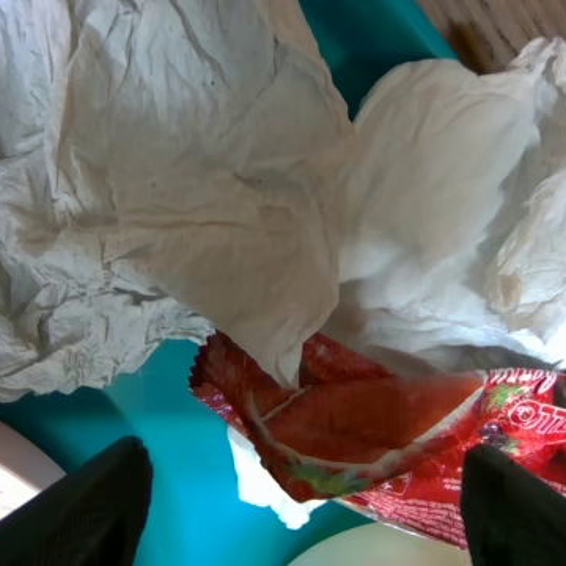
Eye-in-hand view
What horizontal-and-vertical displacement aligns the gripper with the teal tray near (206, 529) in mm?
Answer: 32 left and 71 down
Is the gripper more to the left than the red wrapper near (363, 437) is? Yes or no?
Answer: yes
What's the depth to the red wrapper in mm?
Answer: 111
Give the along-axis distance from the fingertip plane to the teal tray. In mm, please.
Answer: 42
